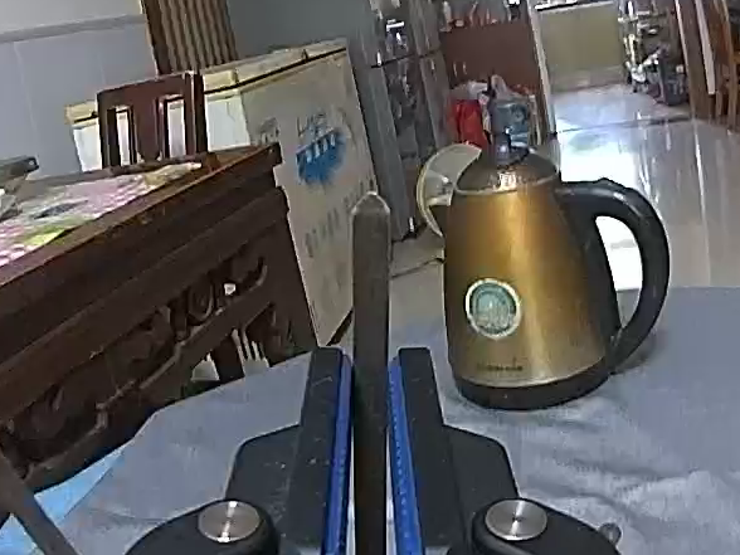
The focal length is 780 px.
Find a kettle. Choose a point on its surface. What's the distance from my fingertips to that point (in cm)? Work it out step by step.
Where the fingertips would meet: pixel (366, 380), depth: about 12.9 cm
Kettle: pixel (531, 303), depth: about 63.8 cm
Forward = object depth - fingertip depth = 63.8 - 12.9 = 50.9 cm
Right of the fingertips: about 14.4 cm
Down from the fingertips: about 8.0 cm
Straight-line distance = sqrt(forward^2 + right^2 + down^2) = sqrt(50.9^2 + 14.4^2 + 8.0^2) = 53.5 cm
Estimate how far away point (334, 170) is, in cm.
259.2
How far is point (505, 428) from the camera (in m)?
0.629
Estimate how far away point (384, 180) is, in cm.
314.5
